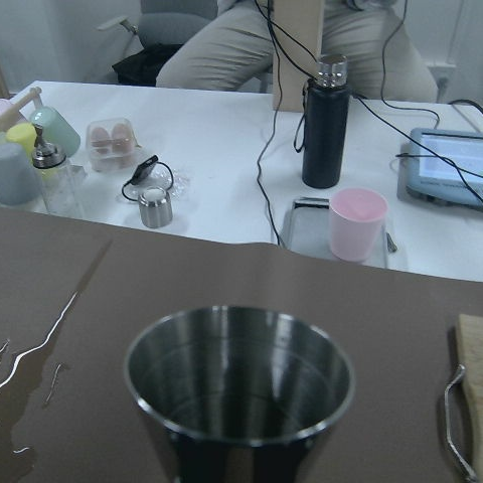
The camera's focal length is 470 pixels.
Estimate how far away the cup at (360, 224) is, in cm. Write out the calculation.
Real span ≈ 6.7 cm
Edges: (329, 224), (382, 224)
Span in the image = 382 − 329 = 53 px
Distance = focal length × real span / span in the image = 470 × 6.7 / 53 = 59.4 cm
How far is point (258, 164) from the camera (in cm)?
95.1
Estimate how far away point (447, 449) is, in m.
0.395
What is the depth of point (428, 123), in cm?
101.4
